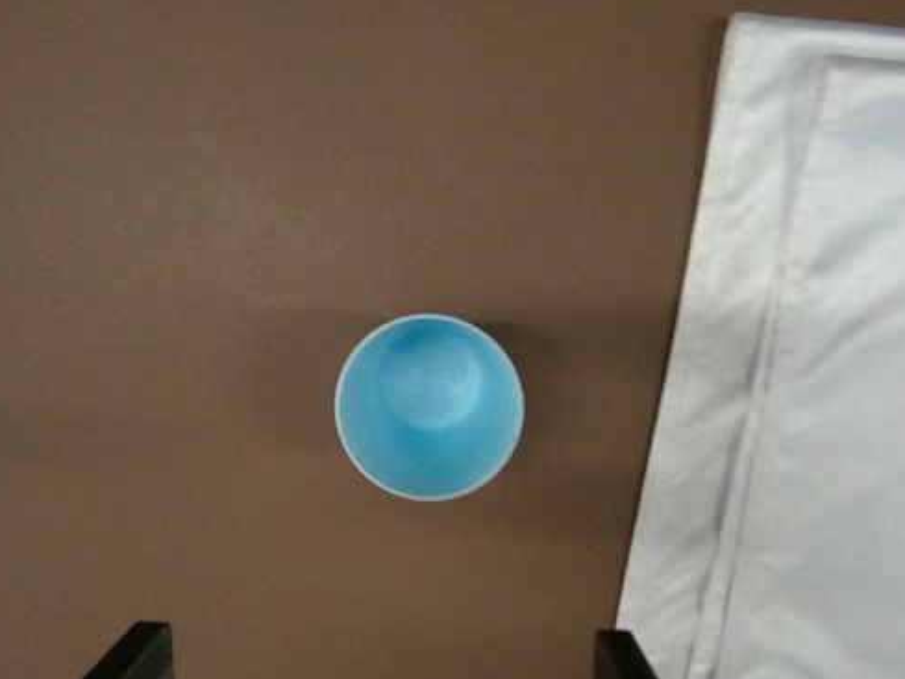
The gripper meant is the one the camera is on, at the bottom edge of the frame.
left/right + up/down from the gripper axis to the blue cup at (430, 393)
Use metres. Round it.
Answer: right 0.01, up 0.04
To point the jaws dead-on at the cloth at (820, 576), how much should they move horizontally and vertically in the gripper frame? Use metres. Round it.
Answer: right 0.22, down 0.06
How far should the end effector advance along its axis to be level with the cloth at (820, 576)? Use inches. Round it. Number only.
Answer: 8
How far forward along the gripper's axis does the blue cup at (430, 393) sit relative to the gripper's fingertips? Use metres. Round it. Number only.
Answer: 0.21
